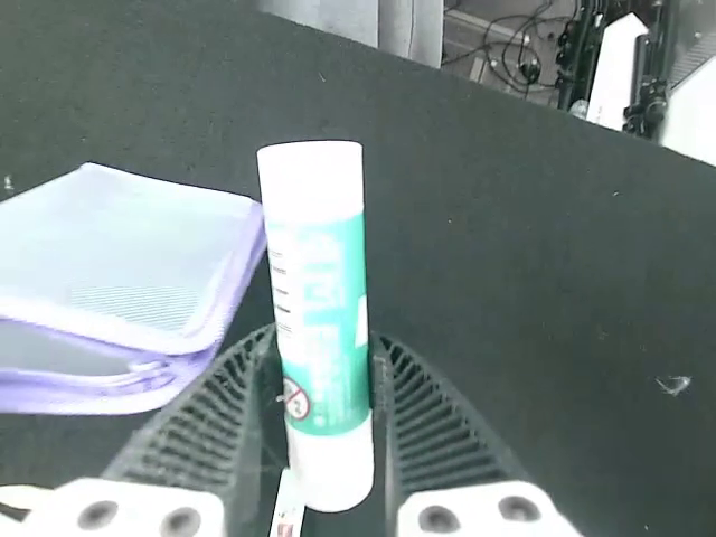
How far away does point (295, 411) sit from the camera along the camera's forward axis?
0.408 feet

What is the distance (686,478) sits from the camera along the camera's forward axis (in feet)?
1.033

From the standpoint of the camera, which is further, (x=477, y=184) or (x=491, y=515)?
(x=477, y=184)

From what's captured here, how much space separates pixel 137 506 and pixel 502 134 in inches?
13.97

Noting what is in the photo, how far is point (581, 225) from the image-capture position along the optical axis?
14.00 inches

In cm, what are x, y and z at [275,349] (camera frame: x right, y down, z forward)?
(-1.8, 2.1, 12.3)

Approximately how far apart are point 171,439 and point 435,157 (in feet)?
1.017

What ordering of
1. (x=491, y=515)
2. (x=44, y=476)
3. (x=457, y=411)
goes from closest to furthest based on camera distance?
(x=491, y=515) → (x=457, y=411) → (x=44, y=476)

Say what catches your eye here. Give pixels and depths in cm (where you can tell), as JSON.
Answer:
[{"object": "glue stick", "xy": [319, 314], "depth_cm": 11.5}, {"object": "pouch", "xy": [124, 274]}]

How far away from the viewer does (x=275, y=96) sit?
1.232ft

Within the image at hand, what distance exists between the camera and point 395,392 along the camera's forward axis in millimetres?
106

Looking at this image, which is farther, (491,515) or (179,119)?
(179,119)

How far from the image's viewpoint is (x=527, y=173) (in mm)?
364

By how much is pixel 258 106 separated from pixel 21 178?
17.2cm

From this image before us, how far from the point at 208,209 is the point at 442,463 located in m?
0.274

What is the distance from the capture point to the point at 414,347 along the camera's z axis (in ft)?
1.088

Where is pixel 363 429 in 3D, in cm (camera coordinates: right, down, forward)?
(0.3, 4.2, 12.8)

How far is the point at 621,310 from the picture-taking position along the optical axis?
341mm
